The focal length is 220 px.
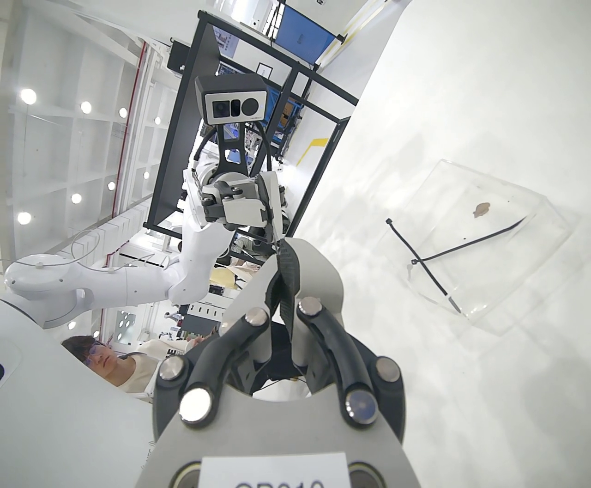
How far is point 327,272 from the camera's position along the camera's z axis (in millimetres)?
94

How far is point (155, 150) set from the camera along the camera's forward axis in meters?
3.857

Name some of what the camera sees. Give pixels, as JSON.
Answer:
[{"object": "tray", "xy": [545, 218]}]

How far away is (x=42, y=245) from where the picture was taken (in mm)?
2579

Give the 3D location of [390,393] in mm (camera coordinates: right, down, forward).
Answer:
(28, 46, 61)

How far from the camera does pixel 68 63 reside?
203.9cm

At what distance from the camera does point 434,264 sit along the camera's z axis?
0.214 meters

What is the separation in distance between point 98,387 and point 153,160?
4393mm

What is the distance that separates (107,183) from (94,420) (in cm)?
409.4

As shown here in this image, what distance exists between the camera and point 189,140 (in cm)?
85.2

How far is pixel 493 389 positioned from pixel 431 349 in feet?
0.169

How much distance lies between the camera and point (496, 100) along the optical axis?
0.208 m

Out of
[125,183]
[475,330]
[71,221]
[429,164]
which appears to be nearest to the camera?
[475,330]

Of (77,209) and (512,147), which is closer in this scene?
(512,147)

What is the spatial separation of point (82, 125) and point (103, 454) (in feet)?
11.579

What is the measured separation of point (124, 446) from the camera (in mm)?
284

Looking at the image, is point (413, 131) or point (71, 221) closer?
point (413, 131)

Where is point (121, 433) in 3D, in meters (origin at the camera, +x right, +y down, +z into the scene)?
(-0.238, 0.287, 0.296)
